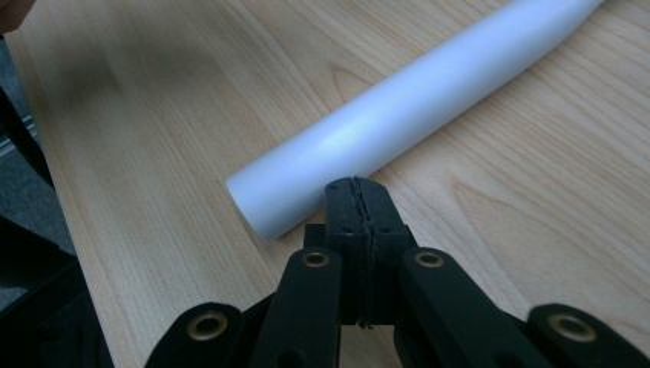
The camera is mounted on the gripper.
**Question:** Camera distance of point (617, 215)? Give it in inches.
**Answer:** 4.1

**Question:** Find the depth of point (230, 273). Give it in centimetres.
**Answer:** 11.5

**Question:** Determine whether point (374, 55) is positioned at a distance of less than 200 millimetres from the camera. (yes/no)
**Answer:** Yes

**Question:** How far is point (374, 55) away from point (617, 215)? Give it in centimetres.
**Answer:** 10.4

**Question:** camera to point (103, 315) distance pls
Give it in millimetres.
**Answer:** 116

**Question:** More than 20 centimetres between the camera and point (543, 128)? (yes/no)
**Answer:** No

